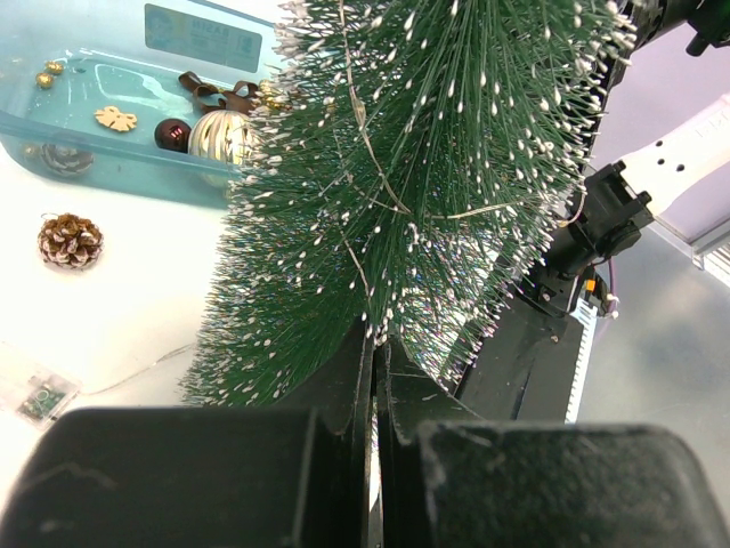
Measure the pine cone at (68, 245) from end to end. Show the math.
Physical span: about 4.0 cm
Endpoints: (62, 266), (78, 217)
Apparent span = sqrt((78 - 62)^2 + (266 - 217)^2) = 52 px
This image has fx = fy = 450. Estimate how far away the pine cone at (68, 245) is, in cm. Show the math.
Distance = focal length * physical span / apparent span = 450 * 4.0 / 52 = 34.6 cm
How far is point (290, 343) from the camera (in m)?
0.16
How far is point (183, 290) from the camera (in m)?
0.39
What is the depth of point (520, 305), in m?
0.54
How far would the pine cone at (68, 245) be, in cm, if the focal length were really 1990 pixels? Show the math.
Distance = focal length * physical span / apparent span = 1990 * 4.0 / 52 = 153.1 cm
